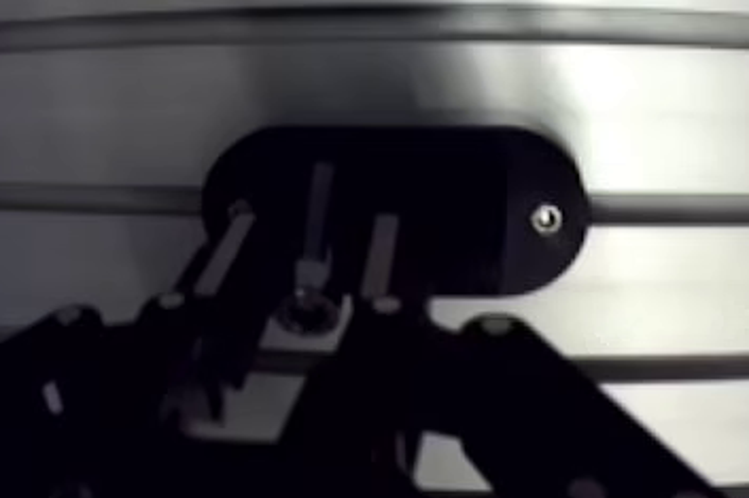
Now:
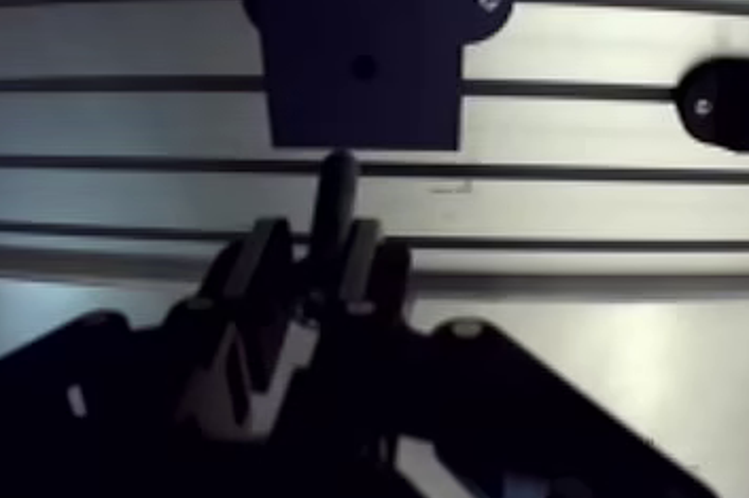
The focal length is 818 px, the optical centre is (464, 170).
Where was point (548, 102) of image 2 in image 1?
[40, 221]
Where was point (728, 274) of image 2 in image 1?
out of view
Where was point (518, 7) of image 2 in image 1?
out of view
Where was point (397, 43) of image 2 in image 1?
out of view
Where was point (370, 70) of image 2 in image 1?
out of view
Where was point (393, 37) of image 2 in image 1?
out of view
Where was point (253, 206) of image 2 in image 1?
out of view
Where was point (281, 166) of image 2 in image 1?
out of view
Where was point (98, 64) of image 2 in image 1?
out of view
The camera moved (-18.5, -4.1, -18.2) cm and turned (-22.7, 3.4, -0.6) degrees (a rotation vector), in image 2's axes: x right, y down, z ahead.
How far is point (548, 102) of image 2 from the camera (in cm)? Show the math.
Match in image 1: (40, 221)
Lens distortion: too large to triangulate
Depth by eye ≈ 39.0 cm
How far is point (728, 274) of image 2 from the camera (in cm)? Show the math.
Match in image 1: out of view, so can't triangulate
Depth by eye ≈ 46.5 cm
